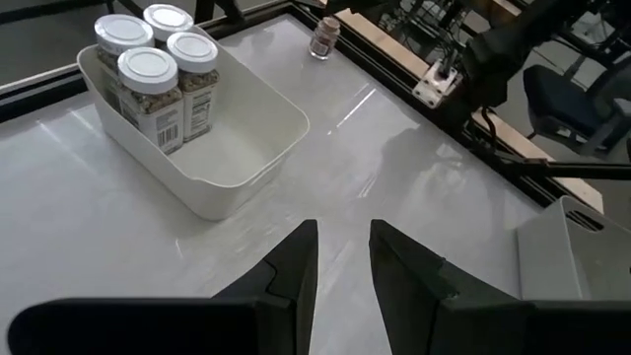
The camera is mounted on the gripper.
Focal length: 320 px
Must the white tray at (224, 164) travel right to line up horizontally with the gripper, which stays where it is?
yep
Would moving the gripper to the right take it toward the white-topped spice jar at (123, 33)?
nope
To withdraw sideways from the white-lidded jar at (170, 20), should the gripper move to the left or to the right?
right
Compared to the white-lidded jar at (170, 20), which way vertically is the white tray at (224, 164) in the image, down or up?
down
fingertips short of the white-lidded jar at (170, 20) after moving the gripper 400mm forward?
nope
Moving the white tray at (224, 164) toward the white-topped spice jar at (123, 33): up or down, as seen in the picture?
up
